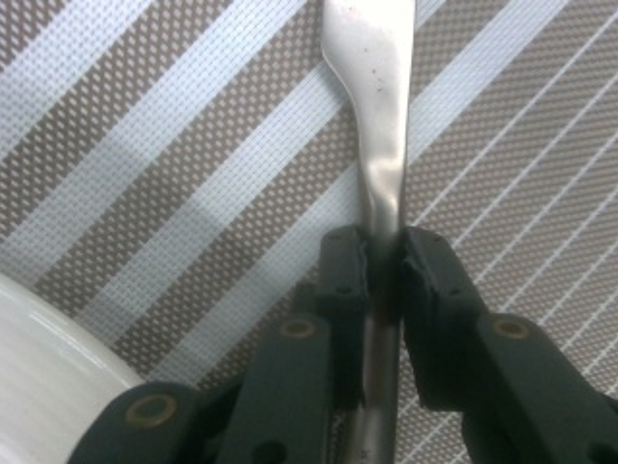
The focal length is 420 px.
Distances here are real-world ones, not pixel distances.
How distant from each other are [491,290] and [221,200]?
0.09 meters

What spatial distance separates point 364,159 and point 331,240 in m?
0.02

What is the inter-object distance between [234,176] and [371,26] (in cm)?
5.0

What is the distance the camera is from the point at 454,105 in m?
0.11

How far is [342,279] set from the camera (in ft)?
0.25

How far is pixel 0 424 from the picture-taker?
0.10 metres

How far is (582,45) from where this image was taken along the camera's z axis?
0.11 metres

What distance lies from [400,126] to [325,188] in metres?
0.03

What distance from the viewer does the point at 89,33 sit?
10.1cm

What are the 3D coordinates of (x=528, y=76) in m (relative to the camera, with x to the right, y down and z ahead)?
(0.063, -0.044, 0.114)

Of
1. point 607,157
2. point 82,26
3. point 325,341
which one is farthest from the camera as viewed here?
point 607,157

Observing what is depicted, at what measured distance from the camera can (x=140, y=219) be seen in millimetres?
110

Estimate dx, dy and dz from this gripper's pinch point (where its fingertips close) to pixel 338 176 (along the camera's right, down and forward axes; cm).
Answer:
(-1.0, -2.1, 0.2)

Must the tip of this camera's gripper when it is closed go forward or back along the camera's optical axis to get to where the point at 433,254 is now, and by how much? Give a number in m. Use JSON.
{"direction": "back", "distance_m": 0.028}

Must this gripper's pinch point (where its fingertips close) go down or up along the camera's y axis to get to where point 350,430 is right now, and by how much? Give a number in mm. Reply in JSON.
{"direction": "down", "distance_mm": 42}

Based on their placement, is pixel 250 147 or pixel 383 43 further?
pixel 250 147

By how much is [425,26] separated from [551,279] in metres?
0.09

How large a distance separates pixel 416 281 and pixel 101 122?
0.08 meters

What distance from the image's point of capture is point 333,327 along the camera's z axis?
0.07 metres

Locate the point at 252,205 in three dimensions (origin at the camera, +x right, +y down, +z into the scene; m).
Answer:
(-0.015, -0.007, 0.113)

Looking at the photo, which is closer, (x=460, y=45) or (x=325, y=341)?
(x=325, y=341)

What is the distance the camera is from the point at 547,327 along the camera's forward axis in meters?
0.13

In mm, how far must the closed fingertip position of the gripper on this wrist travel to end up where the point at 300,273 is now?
22

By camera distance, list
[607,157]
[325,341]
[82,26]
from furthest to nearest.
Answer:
1. [607,157]
2. [82,26]
3. [325,341]

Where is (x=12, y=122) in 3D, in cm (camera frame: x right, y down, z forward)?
(-6.9, -2.5, 10.3)

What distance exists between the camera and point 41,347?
90 millimetres
